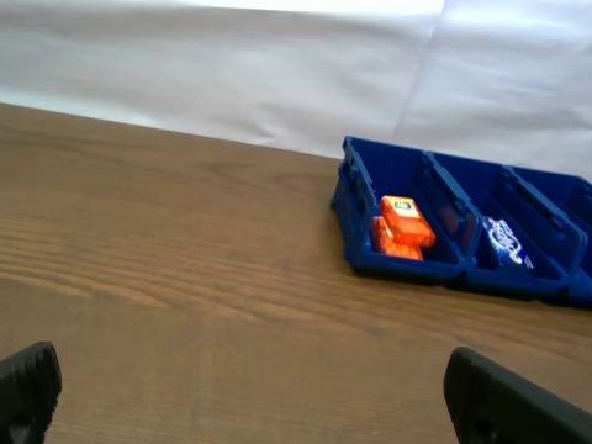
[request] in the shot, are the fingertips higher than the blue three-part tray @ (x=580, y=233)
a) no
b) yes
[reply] a
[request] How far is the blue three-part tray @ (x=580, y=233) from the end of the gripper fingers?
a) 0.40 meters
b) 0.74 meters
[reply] a
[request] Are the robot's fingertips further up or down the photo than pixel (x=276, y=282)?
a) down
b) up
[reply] a
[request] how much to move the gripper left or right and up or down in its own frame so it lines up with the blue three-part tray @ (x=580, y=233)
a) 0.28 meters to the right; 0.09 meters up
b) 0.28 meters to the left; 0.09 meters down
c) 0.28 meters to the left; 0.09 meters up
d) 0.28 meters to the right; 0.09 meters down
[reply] d
